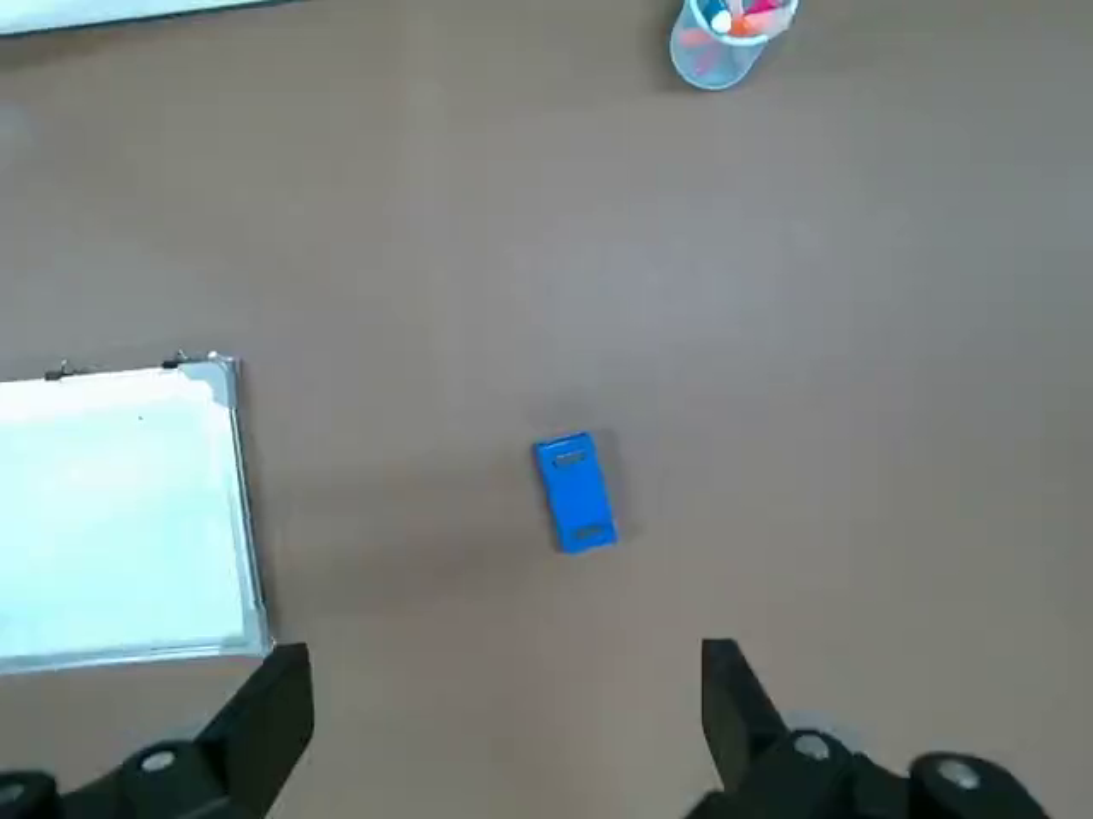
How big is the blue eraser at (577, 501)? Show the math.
True size ≈ 11.1 cm
Edges: (561, 436), (590, 549)
Apparent size = √((590 − 561)² + (549 − 436)²) = 117 px
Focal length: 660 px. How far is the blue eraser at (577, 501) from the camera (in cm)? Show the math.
Distance from the camera = focal length × true size ÷ apparent size = 660 × 11.1 ÷ 117 = 62.6 cm
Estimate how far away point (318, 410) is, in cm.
65.2
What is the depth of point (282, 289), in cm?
64.2
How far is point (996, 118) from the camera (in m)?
0.617
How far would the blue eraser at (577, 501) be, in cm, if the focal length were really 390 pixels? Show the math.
Distance from the camera = focal length × true size ÷ apparent size = 390 × 11.1 ÷ 117 = 37.0 cm
